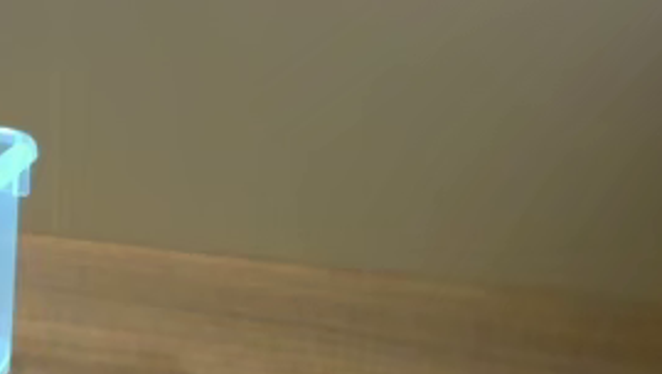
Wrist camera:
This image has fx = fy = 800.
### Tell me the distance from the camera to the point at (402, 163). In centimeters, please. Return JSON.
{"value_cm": 61.3}

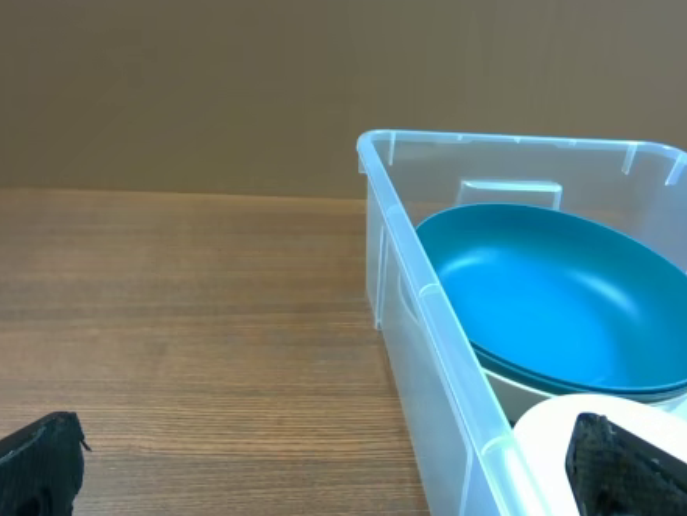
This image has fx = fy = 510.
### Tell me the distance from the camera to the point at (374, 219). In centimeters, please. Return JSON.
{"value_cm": 36.2}

